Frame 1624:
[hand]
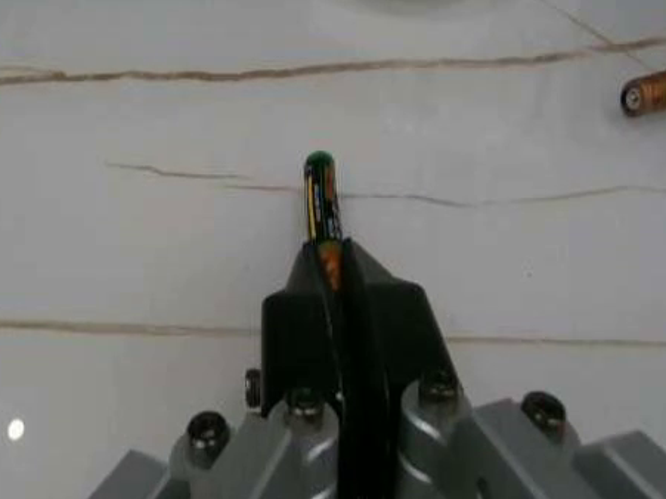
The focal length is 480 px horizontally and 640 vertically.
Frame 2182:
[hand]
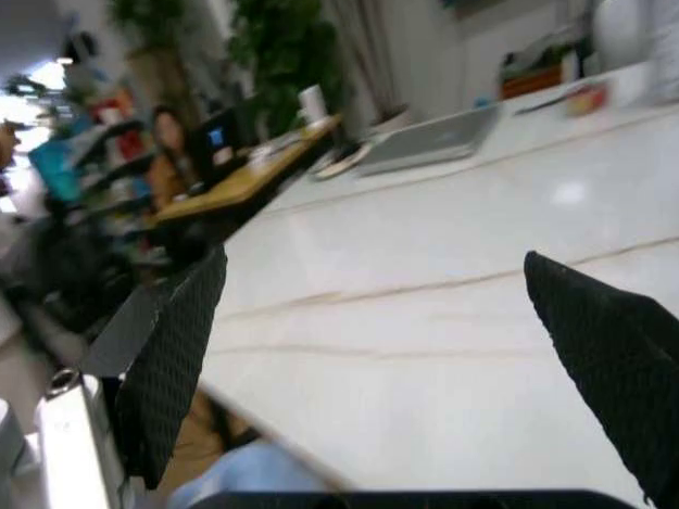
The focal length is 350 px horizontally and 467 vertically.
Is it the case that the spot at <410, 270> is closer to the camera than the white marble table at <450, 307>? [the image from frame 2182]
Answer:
no
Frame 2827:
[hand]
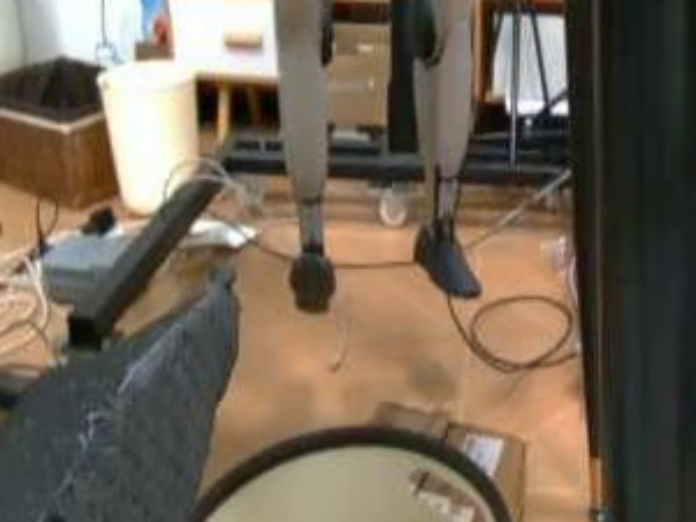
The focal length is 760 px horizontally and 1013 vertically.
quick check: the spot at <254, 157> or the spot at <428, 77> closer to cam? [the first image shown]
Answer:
the spot at <254, 157>
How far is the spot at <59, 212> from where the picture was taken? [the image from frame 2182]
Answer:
326.5 centimeters
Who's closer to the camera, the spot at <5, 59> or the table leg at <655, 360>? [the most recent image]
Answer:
the table leg at <655, 360>
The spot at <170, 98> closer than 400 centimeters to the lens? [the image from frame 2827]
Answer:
yes
